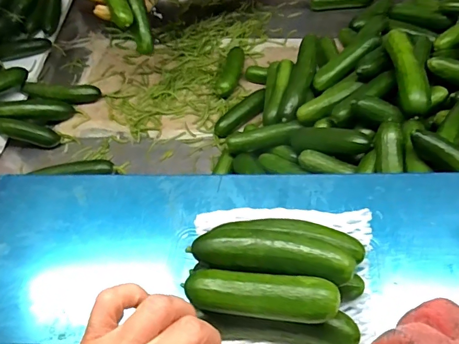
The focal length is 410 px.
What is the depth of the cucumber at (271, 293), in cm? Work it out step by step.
Endpoints: (184, 287), (340, 304)
True size ≈ 10.6 cm
Size in the image = √((340 - 184)² + (304 - 287)²) = 157 px
Distance from the camera = focal length × true size / size in the image = 410 × 10.6 / 157 = 27.7 cm
